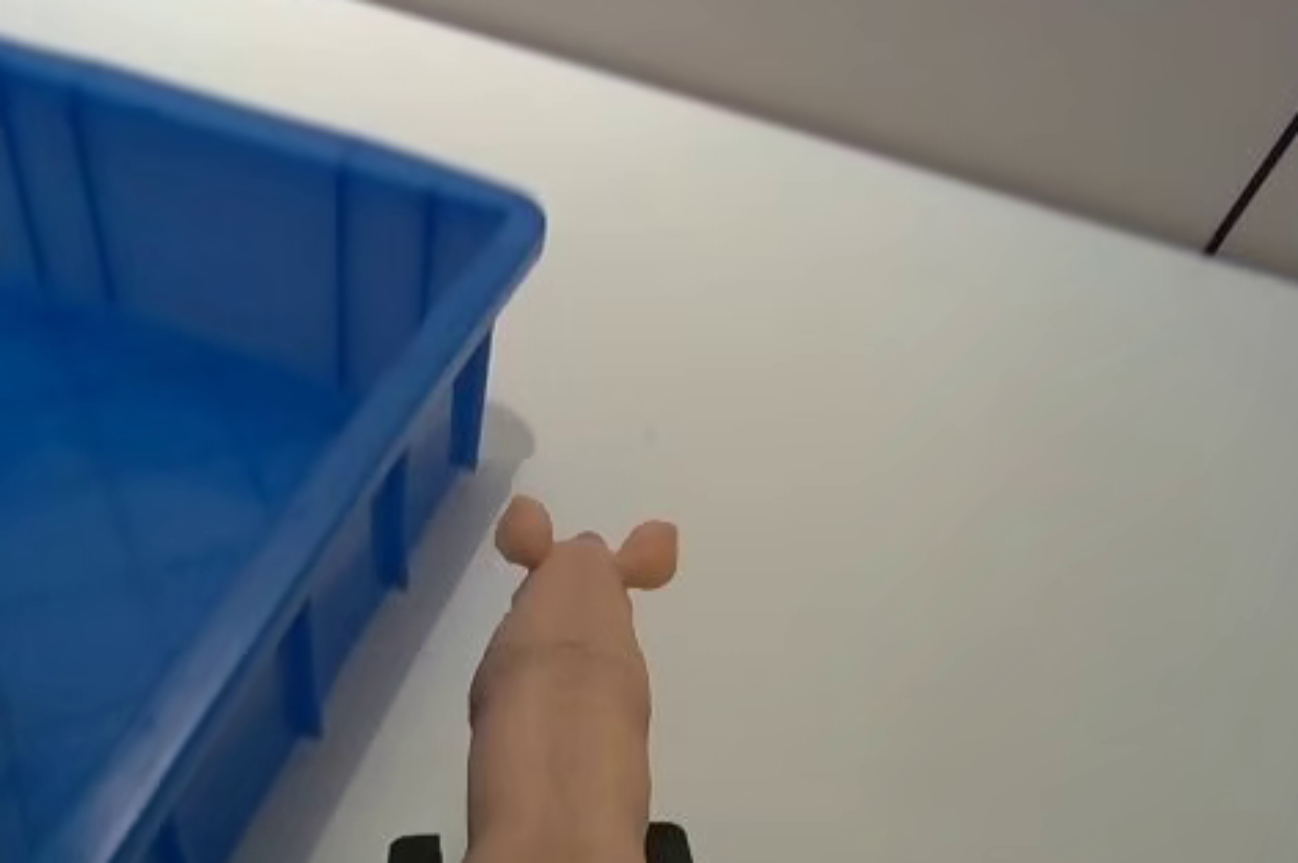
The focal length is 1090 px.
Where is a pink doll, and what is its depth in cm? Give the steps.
Pixel: (554, 729)
Edge pixels: (467, 772), (650, 794)
Span in the image = sqrt((650 - 467)**2 + (794 - 772)**2) = 184 px
Actual span ~ 2.8 cm
Distance = focal length * actual span / span in the image = 1090 * 2.8 / 184 = 16.6 cm
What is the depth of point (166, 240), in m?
0.298
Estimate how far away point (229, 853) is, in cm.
22.1
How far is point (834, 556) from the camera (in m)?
0.300
